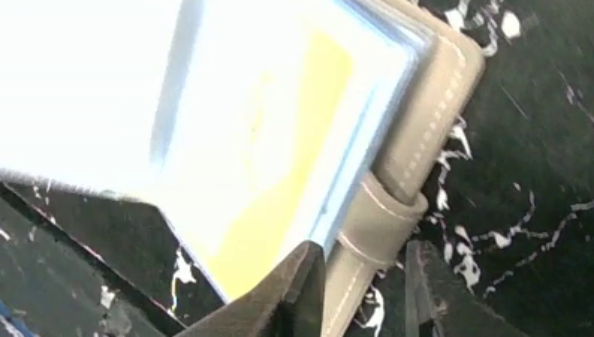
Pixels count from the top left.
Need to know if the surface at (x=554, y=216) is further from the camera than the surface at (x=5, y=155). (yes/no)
no
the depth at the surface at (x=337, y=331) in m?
0.191
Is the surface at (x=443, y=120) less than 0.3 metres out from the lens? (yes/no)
yes
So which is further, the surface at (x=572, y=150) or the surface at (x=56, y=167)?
surface at (x=56, y=167)
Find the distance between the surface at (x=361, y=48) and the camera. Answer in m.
0.148
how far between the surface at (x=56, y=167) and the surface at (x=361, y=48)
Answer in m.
0.103
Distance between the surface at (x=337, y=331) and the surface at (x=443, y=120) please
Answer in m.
0.074
